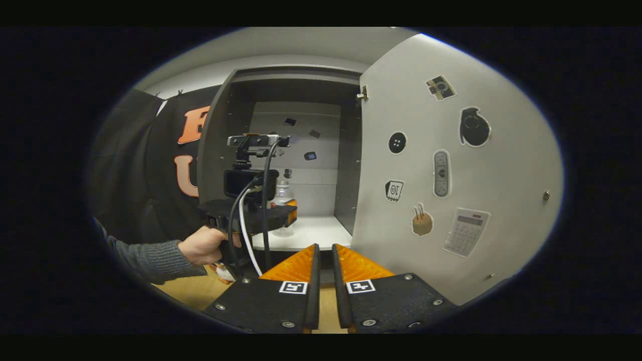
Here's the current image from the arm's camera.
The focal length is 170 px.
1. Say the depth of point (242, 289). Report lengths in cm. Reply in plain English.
Somewhere near 5.6 cm.
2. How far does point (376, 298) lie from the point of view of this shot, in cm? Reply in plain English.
About 5.2 cm.
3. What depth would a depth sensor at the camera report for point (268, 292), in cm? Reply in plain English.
Somewhere near 5.9 cm.
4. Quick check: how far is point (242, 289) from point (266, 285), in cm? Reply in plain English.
Around 1.4 cm.
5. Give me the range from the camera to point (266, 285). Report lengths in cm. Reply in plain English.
Maybe 6.4 cm.
